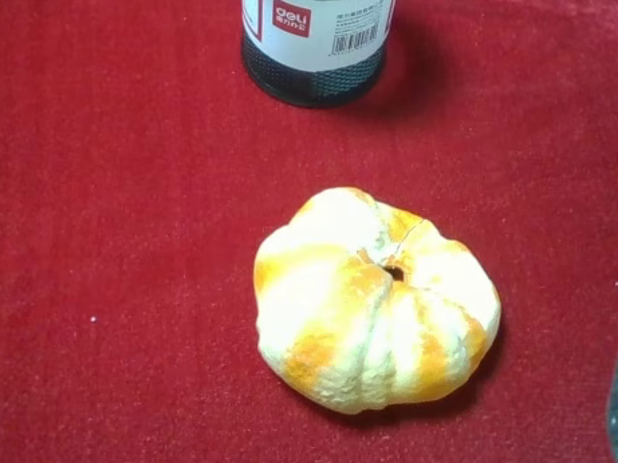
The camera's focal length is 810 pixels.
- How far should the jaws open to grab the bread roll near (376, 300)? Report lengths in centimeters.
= 10.6
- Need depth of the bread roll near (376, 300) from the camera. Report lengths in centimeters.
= 34.0
